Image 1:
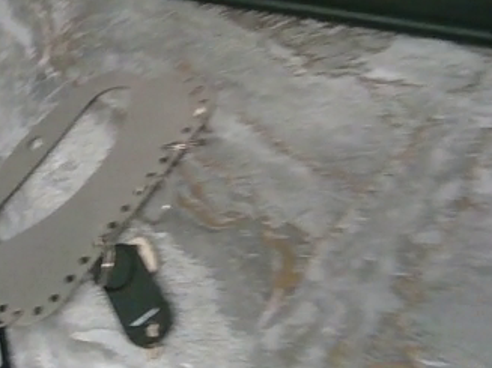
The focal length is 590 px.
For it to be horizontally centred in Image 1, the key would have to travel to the right.
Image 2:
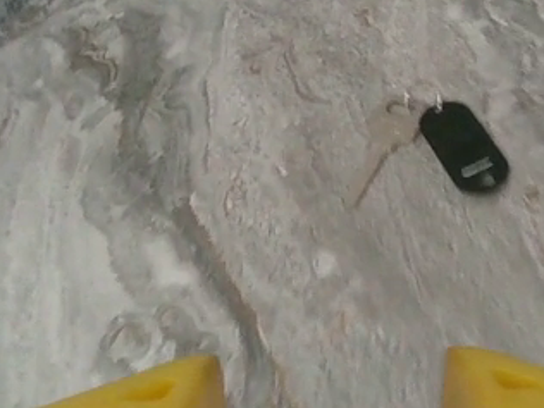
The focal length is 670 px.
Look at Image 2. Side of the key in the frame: right.
